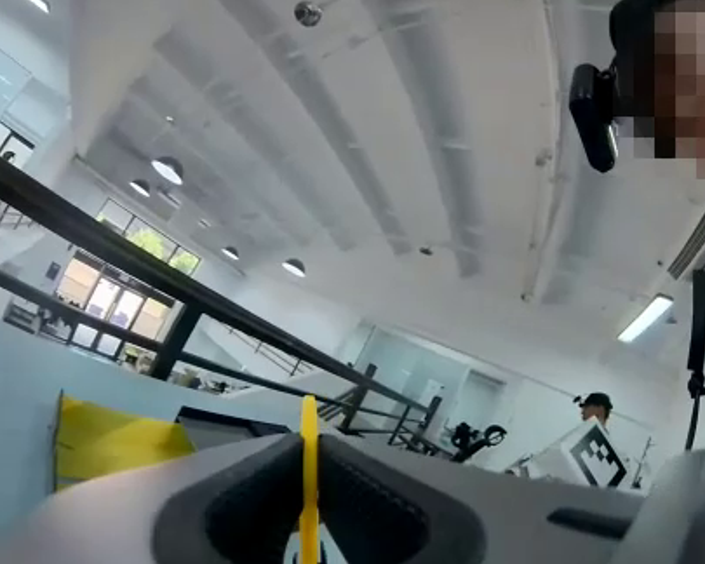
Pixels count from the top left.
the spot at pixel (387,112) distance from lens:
3000 mm
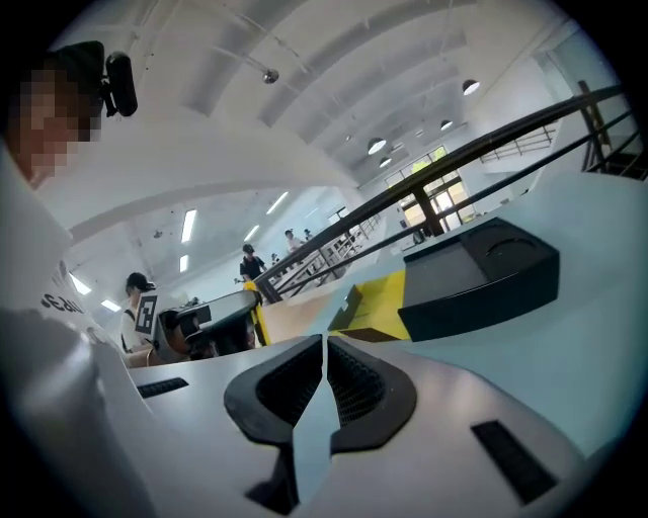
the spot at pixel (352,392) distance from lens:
71 mm
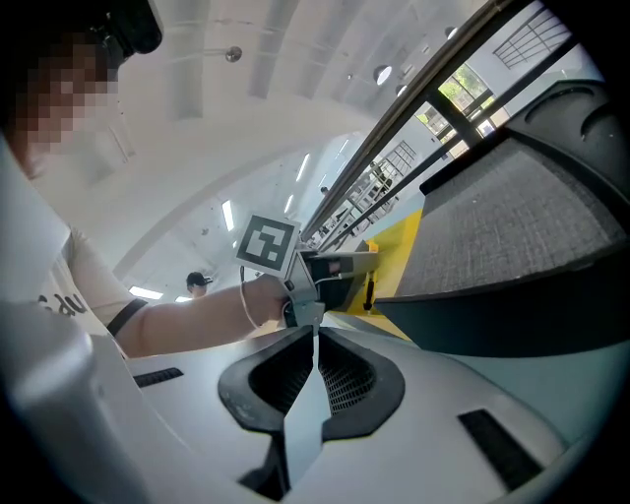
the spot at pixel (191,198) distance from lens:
1206 mm
